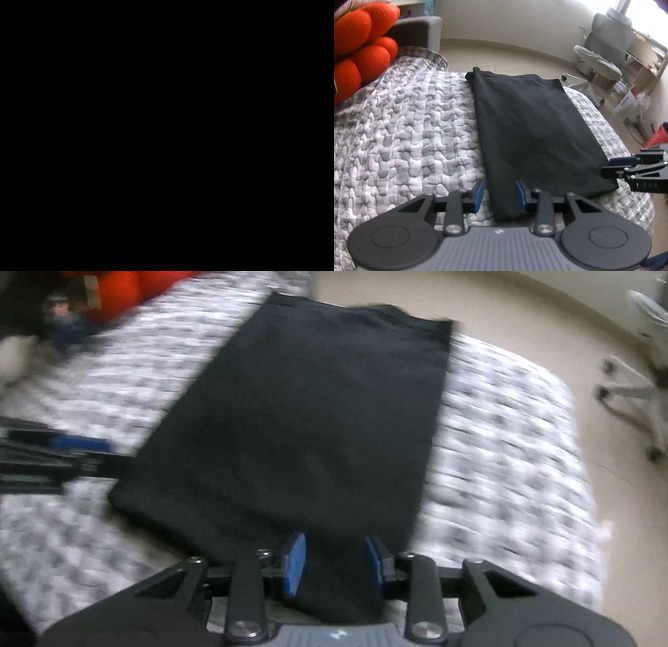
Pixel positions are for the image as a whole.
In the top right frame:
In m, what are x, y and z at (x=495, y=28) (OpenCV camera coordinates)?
(-0.045, -1.490, 1.546)

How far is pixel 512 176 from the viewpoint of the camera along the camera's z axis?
0.646ft

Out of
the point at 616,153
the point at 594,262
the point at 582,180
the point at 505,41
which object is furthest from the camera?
the point at 505,41

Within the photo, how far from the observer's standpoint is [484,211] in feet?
0.56

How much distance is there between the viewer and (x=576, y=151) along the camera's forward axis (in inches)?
9.54

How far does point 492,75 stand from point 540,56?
199.2 centimetres

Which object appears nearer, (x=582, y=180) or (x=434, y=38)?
(x=582, y=180)

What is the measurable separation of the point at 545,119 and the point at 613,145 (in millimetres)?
207

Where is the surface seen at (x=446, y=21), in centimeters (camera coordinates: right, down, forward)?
(-64.4, -154.5, 137.9)

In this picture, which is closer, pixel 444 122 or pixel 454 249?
pixel 454 249

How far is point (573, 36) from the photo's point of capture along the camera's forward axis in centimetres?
159.6

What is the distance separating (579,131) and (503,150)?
173mm

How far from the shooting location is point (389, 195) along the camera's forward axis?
0.15m

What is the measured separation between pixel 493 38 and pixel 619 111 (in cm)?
177.1

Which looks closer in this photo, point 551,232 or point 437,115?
point 551,232

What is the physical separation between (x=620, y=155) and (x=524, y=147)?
0.27 m

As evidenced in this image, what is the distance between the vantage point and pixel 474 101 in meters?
0.29

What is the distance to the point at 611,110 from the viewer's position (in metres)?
1.41

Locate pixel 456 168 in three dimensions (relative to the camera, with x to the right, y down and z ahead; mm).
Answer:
(-56, 28, 198)

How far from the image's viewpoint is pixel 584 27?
1452 millimetres

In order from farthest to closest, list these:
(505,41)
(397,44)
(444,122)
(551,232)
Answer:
(505,41) > (397,44) > (444,122) > (551,232)

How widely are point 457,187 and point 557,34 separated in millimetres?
2275

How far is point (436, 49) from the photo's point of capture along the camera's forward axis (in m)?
0.54
